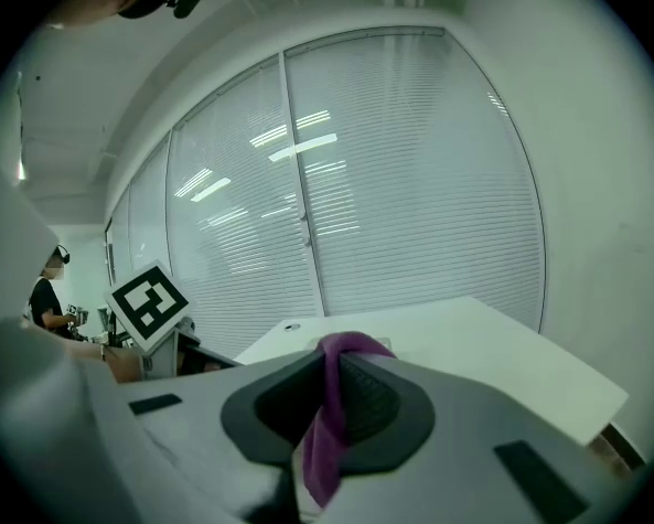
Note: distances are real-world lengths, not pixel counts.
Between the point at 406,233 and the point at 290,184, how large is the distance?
51.9cm

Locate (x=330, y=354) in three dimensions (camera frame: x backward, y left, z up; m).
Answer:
(-0.104, -0.002, -0.063)

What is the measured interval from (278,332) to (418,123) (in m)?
1.004

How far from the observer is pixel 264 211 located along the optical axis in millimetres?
719

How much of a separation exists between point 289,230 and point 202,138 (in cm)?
95.5

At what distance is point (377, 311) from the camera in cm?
63.4

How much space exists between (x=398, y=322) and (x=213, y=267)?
949mm

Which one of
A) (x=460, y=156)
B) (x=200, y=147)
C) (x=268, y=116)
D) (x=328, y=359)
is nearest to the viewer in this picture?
(x=328, y=359)

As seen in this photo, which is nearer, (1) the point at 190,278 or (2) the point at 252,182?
(2) the point at 252,182

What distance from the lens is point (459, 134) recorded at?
47.6 centimetres

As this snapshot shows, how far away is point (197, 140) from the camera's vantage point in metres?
0.808

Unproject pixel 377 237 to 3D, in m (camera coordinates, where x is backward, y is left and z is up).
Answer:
(-0.622, -0.195, 0.094)

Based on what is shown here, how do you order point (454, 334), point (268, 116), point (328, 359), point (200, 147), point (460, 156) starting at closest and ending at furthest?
point (328, 359) → point (454, 334) → point (460, 156) → point (268, 116) → point (200, 147)

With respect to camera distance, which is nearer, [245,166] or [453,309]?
[453,309]

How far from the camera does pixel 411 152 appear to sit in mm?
545

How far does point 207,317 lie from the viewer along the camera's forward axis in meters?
0.889

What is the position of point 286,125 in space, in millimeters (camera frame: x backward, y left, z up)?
(-647, 194, 647)

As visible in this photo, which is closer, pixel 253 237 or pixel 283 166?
pixel 283 166

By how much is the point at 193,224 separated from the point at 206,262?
0.847ft

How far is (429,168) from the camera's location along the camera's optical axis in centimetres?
53.7

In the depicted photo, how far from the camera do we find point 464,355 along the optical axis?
0.914ft

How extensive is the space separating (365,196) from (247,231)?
558 mm

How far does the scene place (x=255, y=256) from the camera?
0.752 metres
